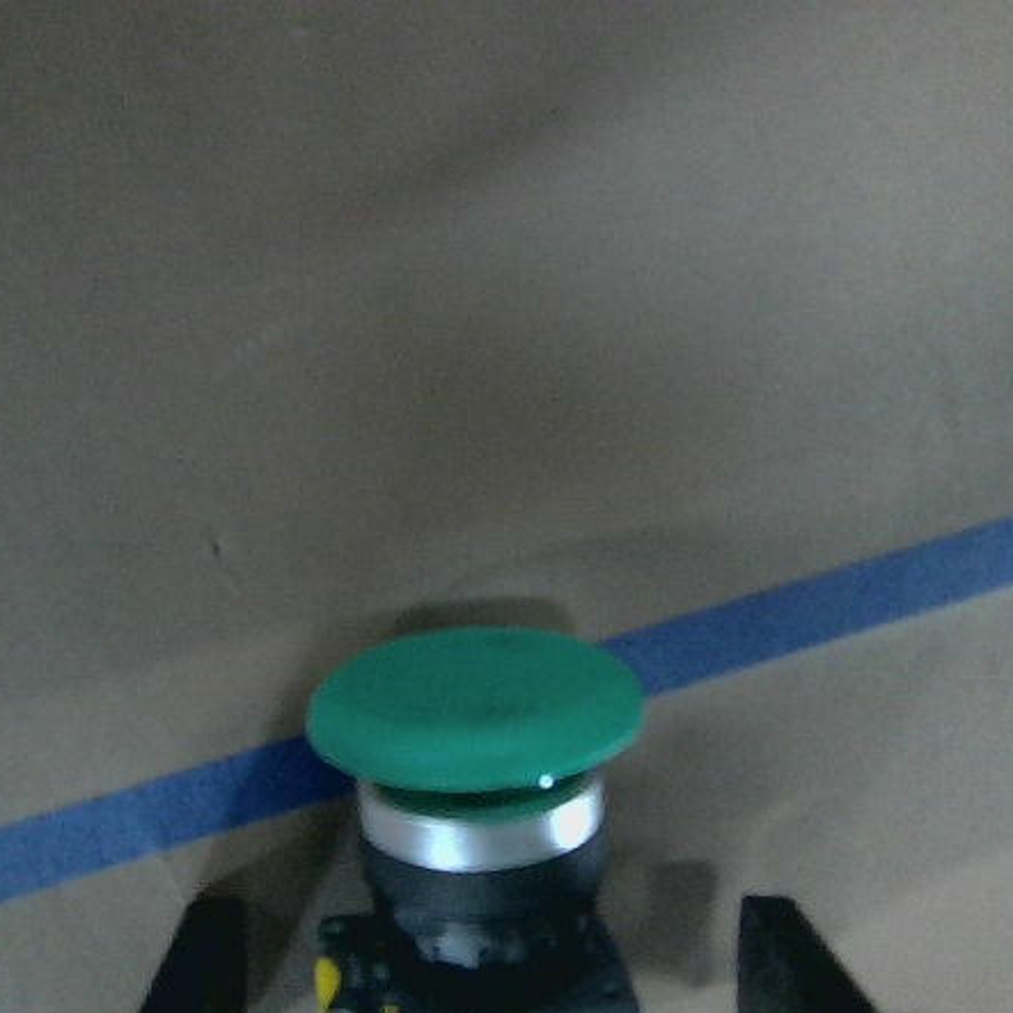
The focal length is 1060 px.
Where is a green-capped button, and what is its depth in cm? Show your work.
Location: (470, 709)
Endpoints: (310, 710), (640, 710)
Apparent size = 640 − 310 = 330 px
True size ≈ 3.7 cm
Distance = focal length × true size / apparent size = 1060 × 3.7 / 330 = 11.9 cm
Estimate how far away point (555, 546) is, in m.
0.143
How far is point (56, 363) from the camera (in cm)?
13.0
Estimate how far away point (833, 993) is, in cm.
12.4
